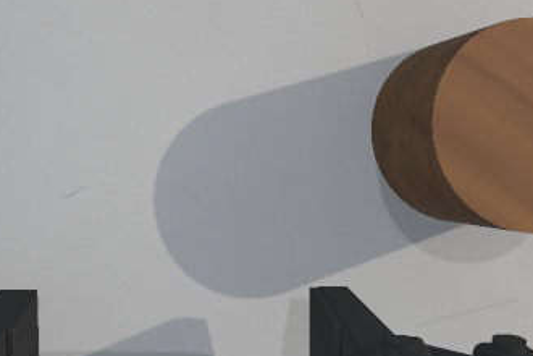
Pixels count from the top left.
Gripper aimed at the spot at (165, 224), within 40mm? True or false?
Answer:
true
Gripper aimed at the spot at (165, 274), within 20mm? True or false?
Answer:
true
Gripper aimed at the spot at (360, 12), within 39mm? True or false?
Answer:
false
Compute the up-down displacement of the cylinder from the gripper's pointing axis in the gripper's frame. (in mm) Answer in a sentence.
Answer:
In the wrist view, the vertical jog that puts the tool tip in line with the cylinder is 40mm up.
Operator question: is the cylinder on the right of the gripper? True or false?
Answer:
true
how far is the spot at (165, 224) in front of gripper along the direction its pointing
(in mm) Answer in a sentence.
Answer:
Only counting the approach direction, the spot at (165, 224) is forward of the fingertip plane by 13mm.
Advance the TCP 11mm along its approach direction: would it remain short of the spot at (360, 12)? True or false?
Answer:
true
